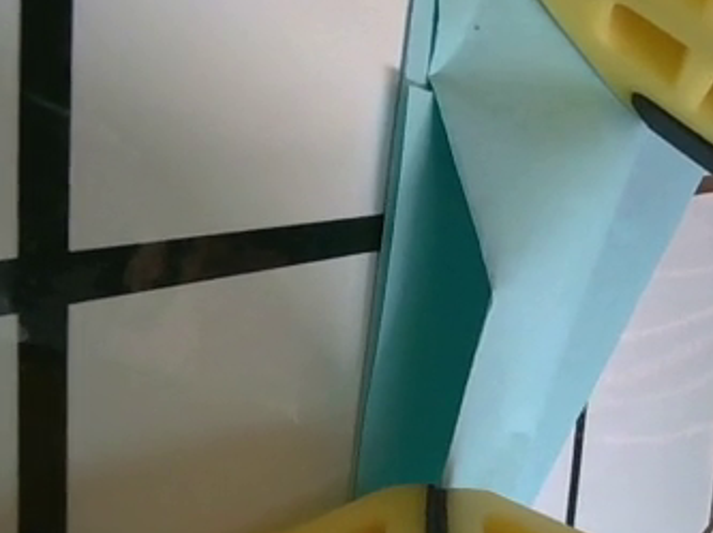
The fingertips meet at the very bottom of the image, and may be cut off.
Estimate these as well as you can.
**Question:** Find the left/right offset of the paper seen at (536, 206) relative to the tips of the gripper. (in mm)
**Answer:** Should be 13 mm right.

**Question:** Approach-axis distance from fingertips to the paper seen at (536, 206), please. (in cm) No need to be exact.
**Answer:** Roughly 3 cm.

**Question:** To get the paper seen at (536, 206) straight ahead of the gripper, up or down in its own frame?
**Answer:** Go up.

